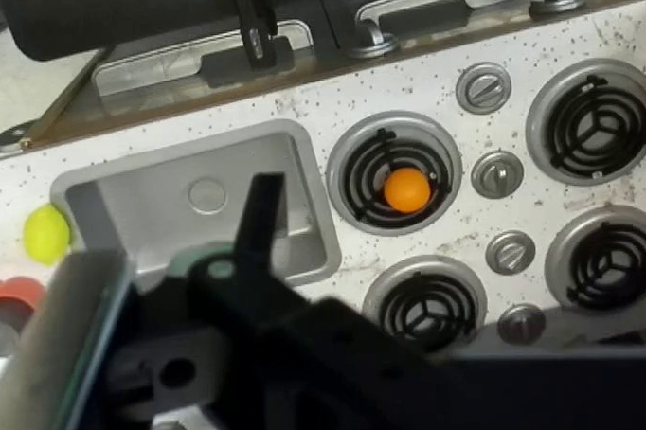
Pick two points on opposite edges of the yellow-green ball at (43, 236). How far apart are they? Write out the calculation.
Actual size ≈ 4.4 cm
Edges: (25, 249), (66, 222)
Apparent size = √((66 - 25)² + (249 - 222)²) = 49 px
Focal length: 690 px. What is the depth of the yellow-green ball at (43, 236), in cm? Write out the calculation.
Depth = focal length · actual size / apparent size = 690 · 4.4 / 49 = 62.0 cm
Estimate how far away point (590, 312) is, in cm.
74.2
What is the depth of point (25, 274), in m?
0.69
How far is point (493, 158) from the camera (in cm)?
67.1
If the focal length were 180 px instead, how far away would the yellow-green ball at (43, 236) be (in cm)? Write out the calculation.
Depth = focal length · actual size / apparent size = 180 · 4.4 / 49 = 16.2 cm
